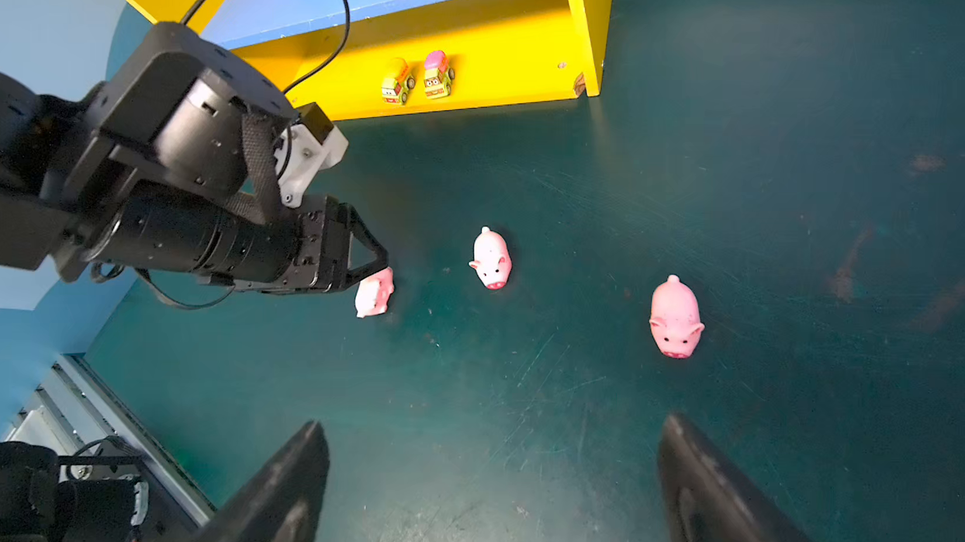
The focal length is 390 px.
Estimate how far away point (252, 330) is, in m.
0.45
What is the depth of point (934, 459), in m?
0.22
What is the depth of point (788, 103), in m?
0.34
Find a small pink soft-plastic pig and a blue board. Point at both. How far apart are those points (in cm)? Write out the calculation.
Small pink soft-plastic pig: pixel (675, 322), depth ≈ 27.1 cm
Blue board: pixel (282, 1), depth ≈ 48.0 cm
Offset across the image ≈ 49.1 cm
Depth offset = 48.0 - 27.1 = 20.9 cm
Straight-line distance = √(offset across the image² + depth offset²) = √(49.1² + 20.9²) = 53.4 cm
